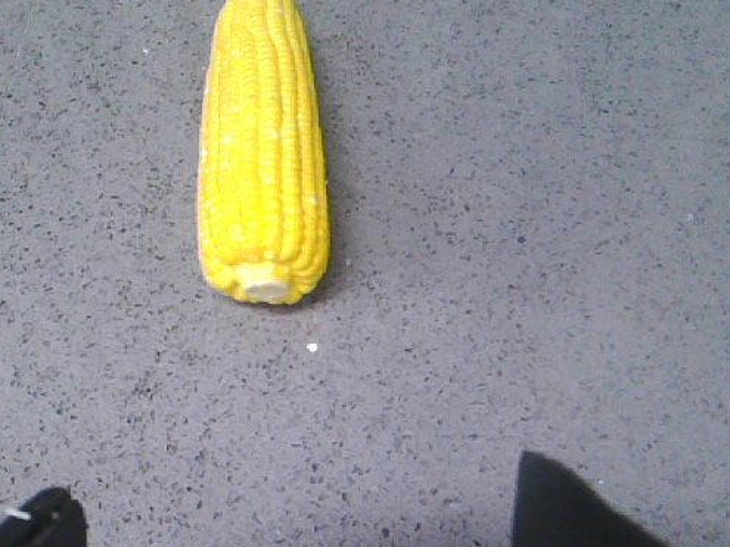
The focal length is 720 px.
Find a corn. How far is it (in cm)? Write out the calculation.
Location: (260, 195)
Edges: (201, 151), (322, 151)
Span in the image = 322 - 201 = 121 px
Physical span ≈ 4.8 cm
Depth = focal length × physical span / span in the image = 720 × 4.8 / 121 = 28.6 cm
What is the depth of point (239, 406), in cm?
27.4
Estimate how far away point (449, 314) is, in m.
0.292
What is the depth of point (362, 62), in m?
0.360
